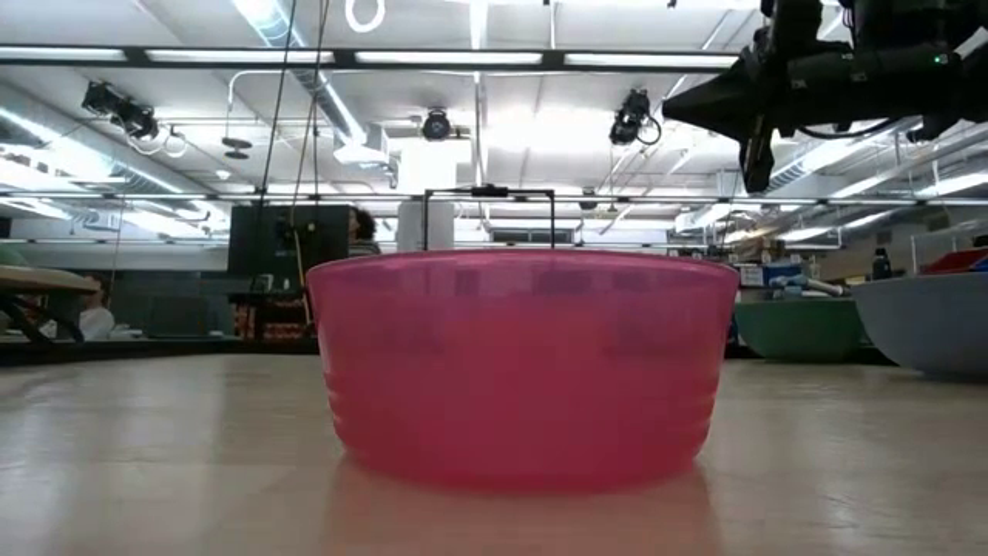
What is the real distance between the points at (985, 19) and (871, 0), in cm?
7.5
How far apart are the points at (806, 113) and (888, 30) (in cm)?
8.7
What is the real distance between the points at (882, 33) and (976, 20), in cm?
5.5
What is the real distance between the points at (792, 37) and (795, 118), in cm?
7.5
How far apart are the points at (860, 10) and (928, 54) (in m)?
0.068
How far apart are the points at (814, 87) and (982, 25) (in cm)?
11.3
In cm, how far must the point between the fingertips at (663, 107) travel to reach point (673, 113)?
1.2
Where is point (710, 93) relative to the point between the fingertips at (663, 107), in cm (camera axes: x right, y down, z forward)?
3.2, -0.3, -2.6
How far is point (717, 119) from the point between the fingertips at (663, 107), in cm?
4.8
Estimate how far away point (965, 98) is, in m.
0.380
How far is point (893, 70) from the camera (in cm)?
38.2
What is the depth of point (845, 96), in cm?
39.5
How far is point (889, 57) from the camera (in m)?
0.384
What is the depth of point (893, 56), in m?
0.384
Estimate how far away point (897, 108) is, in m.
0.396
